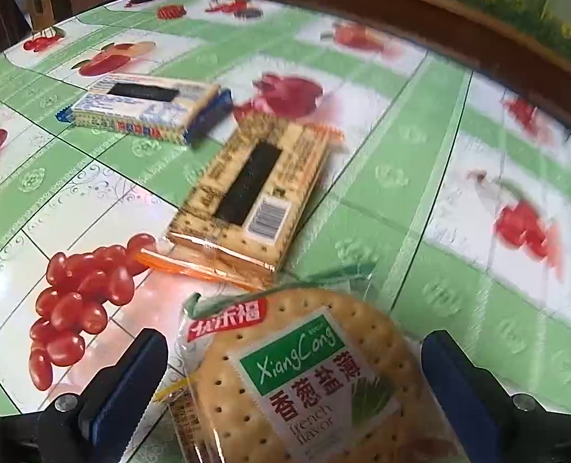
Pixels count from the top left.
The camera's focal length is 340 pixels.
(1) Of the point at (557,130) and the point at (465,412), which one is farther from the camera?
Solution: the point at (557,130)
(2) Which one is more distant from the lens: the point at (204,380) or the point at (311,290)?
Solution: the point at (311,290)
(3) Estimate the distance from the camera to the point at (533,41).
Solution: 68.5 cm
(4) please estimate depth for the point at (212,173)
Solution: 16.6 cm
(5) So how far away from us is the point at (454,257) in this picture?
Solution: 17.3 cm
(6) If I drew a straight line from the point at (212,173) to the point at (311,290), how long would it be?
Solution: 8.5 cm
